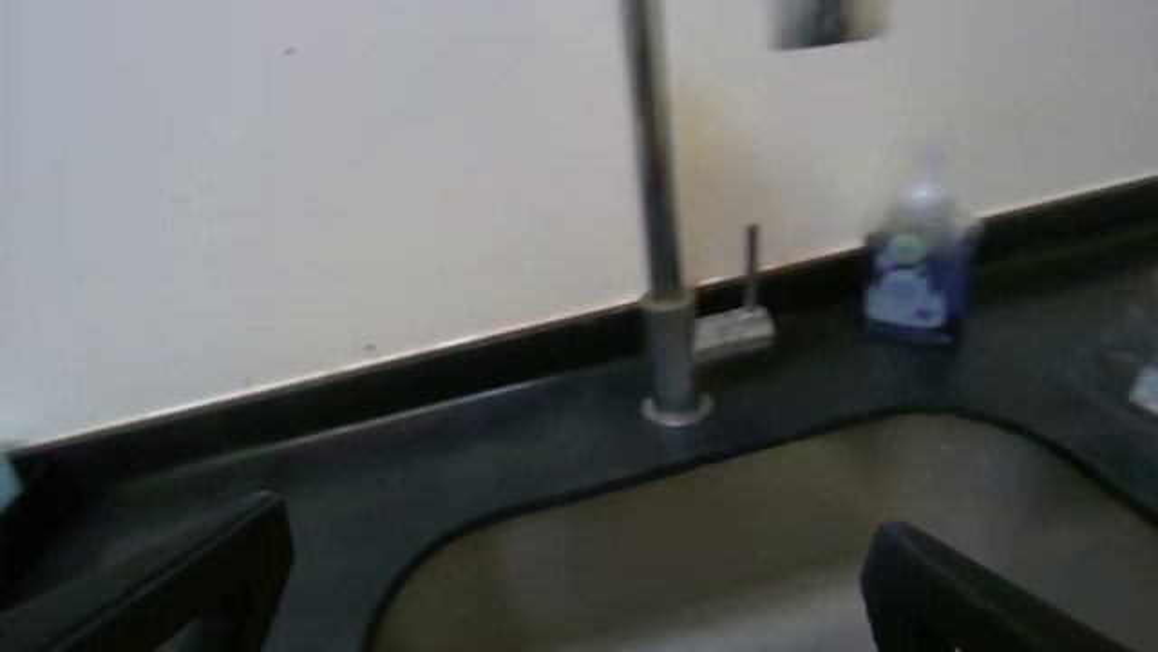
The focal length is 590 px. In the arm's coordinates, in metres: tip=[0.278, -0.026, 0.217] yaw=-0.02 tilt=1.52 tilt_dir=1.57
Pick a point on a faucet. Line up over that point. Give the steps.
Faucet: at (657, 218)
Spot straight below the gripper: below the picture
Offset right in the picture ≈ 0.031 m
Offset up in the picture ≈ 0.294 m
Picture right, in the arm's axes = (cos(yaw), sin(yaw)) = (cos(-0.02), sin(-0.02)) = (1.000, -0.020)
Picture up, in the arm's axes = (-sin(yaw), cos(yaw)) = (0.020, 1.000)
Move = offset right × picture right + offset up × picture up = 0.031 × (1.000, -0.020) + 0.294 × (0.020, 1.000) = (0.037, 0.293) m
New position = tip + move = (0.278, -0.026) + (0.037, 0.293) = (0.315, 0.267) m
Length of the move = √(0.037² + 0.293²) = 0.295 m
Already lined up (within 0.02 m)? 0.295 ≥ 0.02, so no
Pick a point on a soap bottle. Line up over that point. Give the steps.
Soap bottle: at (918, 261)
Spot straight below the gripper: below the picture
Offset right in the picture ≈ 0.222 m
Offset up in the picture ≈ 0.351 m
Picture right, in the arm's axes = (cos(yaw), sin(yaw)) = (cos(-0.02), sin(-0.02)) = (1.000, -0.020)
Picture up, in the arm's axes = (-sin(yaw), cos(yaw)) = (0.020, 1.000)
Move = offset right × picture right + offset up × picture up = 0.222 × (1.000, -0.020) + 0.351 × (0.020, 1.000) = (0.229, 0.347) m
New position = tip + move = (0.278, -0.026) + (0.229, 0.347) = (0.507, 0.321) m
Length of the move = √(0.229² + 0.347²) = 0.416 m
Already lined up (within 0.02 m)? 0.416 ≥ 0.02, so no
